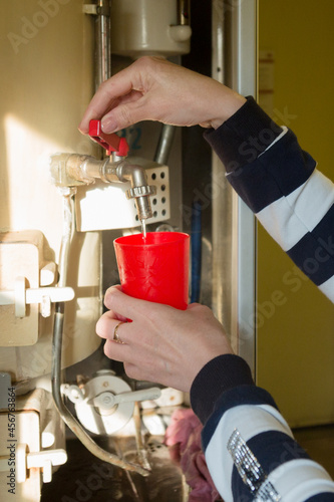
I want to know how far the red cup rim is from the camera.
Approx. 36.4 in.
How far off is the red plastic cup from whoever took this picture?
Approx. 33.9 in.
distance camera the faucet spout
Approx. 36.8 in.
